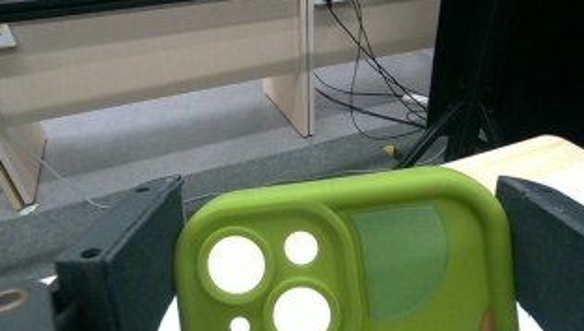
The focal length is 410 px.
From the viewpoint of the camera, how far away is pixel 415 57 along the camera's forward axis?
101.36 inches

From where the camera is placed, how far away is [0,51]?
1.31 m

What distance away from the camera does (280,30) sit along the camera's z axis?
1591mm

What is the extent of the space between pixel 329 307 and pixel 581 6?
4.303 feet

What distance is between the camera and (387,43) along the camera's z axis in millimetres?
1757

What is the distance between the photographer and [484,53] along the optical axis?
1320mm

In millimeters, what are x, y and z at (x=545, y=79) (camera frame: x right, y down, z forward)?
(773, -262, 1207)

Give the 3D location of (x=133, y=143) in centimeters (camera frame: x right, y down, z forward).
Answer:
(-75.1, -10.6, 193.8)

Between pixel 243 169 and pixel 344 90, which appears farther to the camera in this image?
pixel 344 90

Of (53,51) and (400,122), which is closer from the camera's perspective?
(53,51)

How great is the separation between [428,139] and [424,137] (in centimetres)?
1.6

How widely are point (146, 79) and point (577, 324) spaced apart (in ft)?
5.26

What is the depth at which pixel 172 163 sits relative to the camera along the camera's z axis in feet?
5.83

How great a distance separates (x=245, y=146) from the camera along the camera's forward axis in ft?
6.08

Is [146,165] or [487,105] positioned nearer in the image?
[487,105]

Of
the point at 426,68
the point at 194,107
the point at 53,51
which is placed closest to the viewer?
the point at 53,51

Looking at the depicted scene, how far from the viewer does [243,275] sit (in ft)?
0.28

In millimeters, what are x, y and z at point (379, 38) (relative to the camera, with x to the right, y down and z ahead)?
(376, -544, 1729)

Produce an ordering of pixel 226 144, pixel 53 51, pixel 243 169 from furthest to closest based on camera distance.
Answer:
pixel 226 144 > pixel 243 169 > pixel 53 51

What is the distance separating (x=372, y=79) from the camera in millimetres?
2325

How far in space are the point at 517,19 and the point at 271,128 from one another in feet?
3.68

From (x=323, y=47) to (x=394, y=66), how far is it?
3.075ft

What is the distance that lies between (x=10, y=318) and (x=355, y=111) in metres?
2.04
